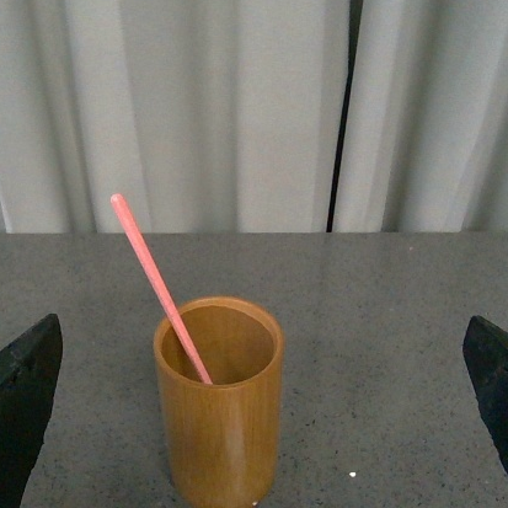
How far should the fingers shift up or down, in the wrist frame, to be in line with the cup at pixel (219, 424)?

down: 0.182 metres

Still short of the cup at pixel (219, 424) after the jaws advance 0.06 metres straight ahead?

yes

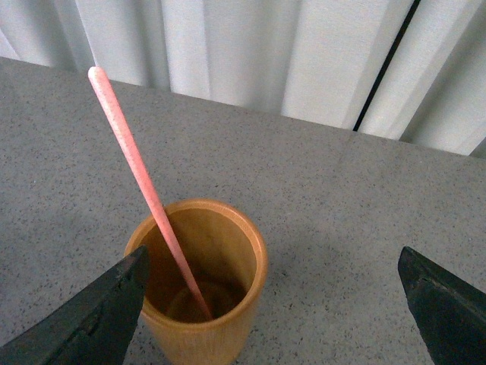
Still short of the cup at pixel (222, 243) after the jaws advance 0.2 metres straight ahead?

no

